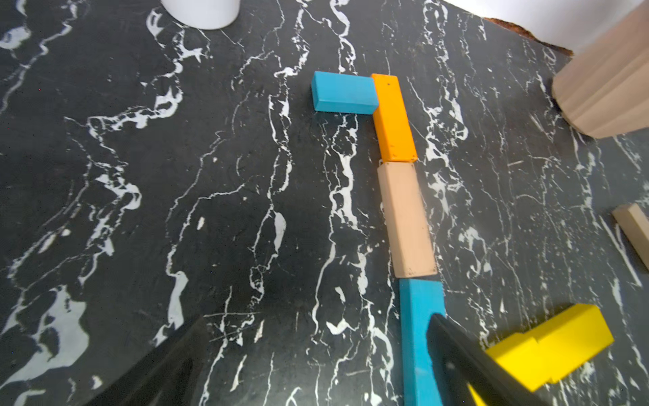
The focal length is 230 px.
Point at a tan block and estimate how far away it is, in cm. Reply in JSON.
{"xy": [411, 247], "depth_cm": 17.8}
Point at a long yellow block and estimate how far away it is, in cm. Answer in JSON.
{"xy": [539, 356], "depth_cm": 17.8}
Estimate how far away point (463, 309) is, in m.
0.191
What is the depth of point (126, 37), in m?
0.182
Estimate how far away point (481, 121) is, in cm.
26.7
